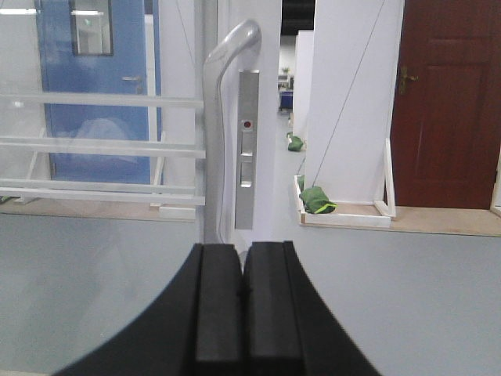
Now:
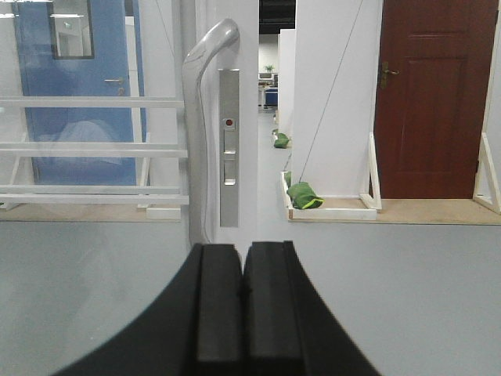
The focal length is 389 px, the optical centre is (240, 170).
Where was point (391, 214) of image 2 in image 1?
[405, 222]
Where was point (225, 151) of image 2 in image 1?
[243, 153]
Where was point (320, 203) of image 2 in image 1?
[333, 208]
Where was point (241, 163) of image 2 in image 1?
[258, 165]
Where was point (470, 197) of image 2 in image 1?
[488, 208]
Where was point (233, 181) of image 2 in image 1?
[249, 183]
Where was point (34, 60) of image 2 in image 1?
[54, 56]
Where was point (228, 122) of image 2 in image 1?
[246, 124]
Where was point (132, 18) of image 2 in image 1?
[151, 17]
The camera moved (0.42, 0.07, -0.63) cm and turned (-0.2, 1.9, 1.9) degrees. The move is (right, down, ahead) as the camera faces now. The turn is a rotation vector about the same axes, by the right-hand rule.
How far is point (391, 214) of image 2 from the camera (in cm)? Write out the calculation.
In image 1: (405, 222)
Lens distortion: small
Without the rotation = (405, 222) rotated by (0.2, -1.9, -1.9) degrees = (391, 215)
Disparity in y = 215 - 214 = 1 px, too small to triangulate
Depth by eye ~ 284.5 cm
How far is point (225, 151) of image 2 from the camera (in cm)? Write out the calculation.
In image 1: (243, 153)
Lens distortion: small
Without the rotation = (243, 153) rotated by (0.2, -1.9, -1.9) degrees = (230, 152)
Disparity in x = 230 - 225 = 5 px, too small to triangulate
Depth by eye ~ 51.7 cm
